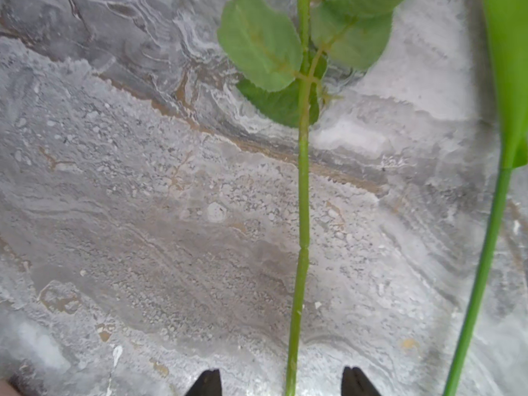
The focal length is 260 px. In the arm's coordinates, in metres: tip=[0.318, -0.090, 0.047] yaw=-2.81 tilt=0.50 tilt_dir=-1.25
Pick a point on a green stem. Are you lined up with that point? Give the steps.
Green stem: at (505, 173)
Spot straight below the gripper: (280, 337)
Error right in the image ≈ 0.105 m
Error up in the image ≈ 0.077 m
Image right, in the arm's axes = (cos(yaw), sin(yaw)) = (cos(-2.81), sin(-2.81)) = (-0.946, -0.326)
Image up, in the arm's axes = (-sin(yaw), cos(yaw)) = (0.326, -0.946)
Move = error right * image right + error up * image up = 0.105 * (-0.946, -0.326) + 0.077 * (0.326, -0.946) = (-0.074, -0.107) m
Goal = tip + move = (0.318, -0.090) + (-0.074, -0.107) = (0.244, -0.197) m
Length of the move = sqrt((-0.074)^2 + (-0.107)^2) = 0.130 m
Lined up (within 0.02 m)? 0.130 >= 0.02, so no
